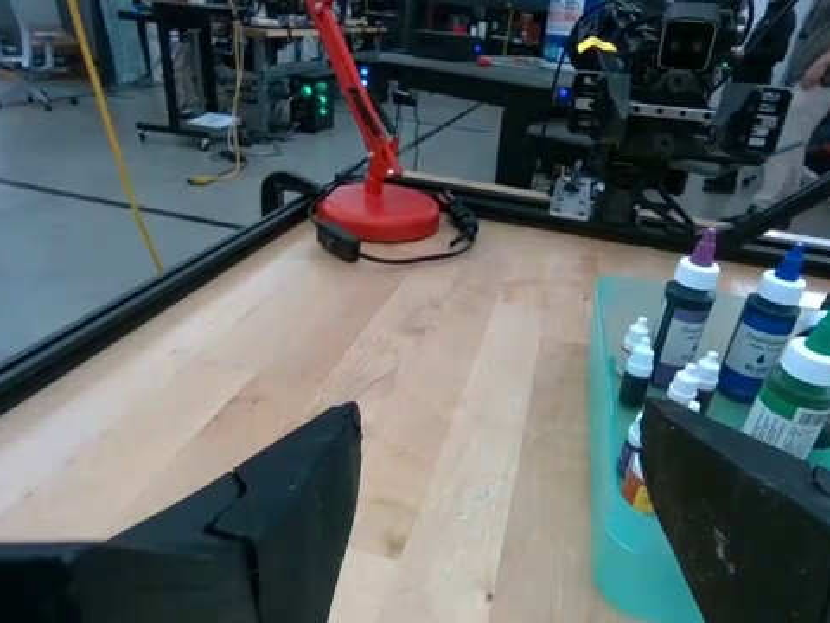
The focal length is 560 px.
[INFO] the bottle near (x=772, y=308) left/right of gripper: right
[INFO] end effector to the bottle near (x=772, y=308) axial: 0.249 m
[INFO] the white cap near (x=683, y=386) along-axis offset from the fingertips: 0.219 m
[INFO] the white cap near (x=683, y=386) L/R of the jaws: right
